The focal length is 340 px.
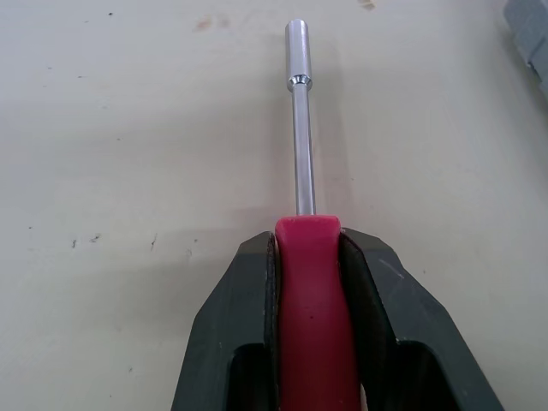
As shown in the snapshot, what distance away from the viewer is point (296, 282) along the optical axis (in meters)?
0.084

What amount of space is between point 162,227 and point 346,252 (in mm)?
61

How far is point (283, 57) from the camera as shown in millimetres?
139

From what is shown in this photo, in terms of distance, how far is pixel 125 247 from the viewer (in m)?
0.108

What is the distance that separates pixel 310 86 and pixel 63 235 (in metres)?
0.101

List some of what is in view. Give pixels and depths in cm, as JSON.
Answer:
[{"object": "pink-handled nut driver", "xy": [308, 300], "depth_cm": 8.1}]

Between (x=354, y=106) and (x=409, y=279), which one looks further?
(x=354, y=106)

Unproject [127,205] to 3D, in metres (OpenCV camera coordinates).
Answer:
(-0.051, -0.001, 0.114)

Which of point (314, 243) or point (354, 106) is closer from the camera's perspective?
point (314, 243)

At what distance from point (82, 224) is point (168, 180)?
0.032 meters

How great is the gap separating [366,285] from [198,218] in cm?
6.1

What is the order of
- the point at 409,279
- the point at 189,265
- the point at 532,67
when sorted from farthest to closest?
the point at 532,67 > the point at 189,265 > the point at 409,279

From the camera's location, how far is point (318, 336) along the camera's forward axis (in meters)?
0.076

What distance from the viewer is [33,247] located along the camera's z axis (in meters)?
0.109

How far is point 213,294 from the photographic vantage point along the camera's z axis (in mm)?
70

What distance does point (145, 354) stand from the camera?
3.64 inches

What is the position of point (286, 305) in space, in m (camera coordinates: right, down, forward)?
(0.003, 0.024, 0.082)

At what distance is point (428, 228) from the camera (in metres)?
0.105
